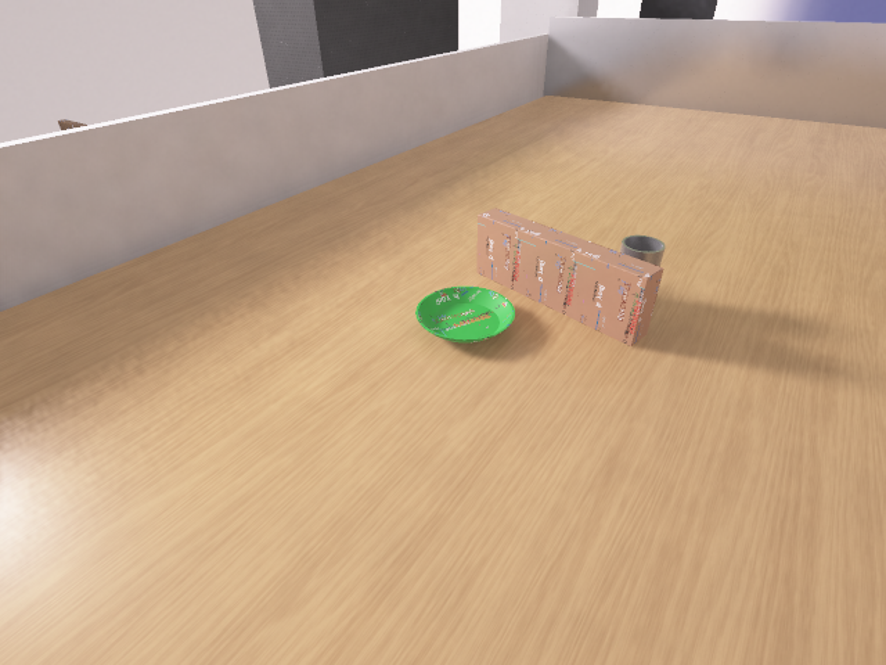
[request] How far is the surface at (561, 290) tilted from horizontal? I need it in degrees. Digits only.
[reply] 90
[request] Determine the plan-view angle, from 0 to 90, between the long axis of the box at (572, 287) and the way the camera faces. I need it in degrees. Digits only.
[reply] 42
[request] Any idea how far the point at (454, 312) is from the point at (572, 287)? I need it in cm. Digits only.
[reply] 12.1
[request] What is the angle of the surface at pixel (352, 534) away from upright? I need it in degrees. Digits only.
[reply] 90
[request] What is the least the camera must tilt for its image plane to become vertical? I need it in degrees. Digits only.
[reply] 35
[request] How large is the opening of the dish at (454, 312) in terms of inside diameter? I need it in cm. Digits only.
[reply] 9.5
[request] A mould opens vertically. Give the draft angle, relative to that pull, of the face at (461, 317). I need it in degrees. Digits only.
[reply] 90
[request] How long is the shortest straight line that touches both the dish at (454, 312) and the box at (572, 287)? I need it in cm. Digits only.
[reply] 3.6
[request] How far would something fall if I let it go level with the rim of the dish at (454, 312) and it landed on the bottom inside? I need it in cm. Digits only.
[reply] 1.3
